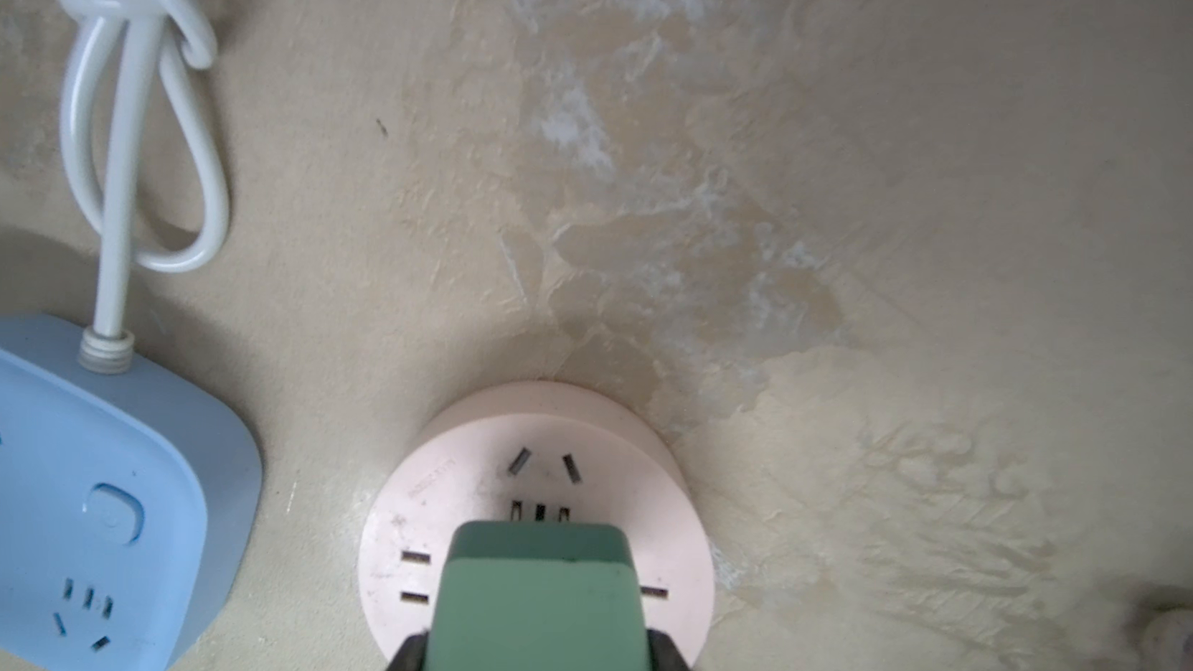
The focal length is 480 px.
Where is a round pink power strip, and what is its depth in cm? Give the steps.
Pixel: (534, 452)
Endpoints: (368, 516), (700, 524)
Size in pixels = √((700 - 368)² + (524 - 516)²) = 332 px
Real size ≈ 9.9 cm
Distance from the camera = focal length · real size / size in pixels = 480 · 9.9 / 332 = 14.3 cm
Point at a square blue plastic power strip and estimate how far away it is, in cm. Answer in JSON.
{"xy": [65, 488], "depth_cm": 13.6}
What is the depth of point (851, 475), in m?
0.15
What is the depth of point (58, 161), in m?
0.14
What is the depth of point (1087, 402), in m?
0.14
